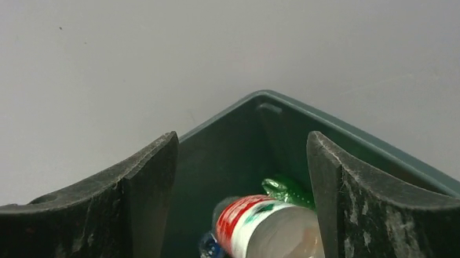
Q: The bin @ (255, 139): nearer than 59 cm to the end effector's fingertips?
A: yes
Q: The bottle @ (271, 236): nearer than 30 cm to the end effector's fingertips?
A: yes
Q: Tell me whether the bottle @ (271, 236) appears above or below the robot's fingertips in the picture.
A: below
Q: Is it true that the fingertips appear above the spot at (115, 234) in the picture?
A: yes
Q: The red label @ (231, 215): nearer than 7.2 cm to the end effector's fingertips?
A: no
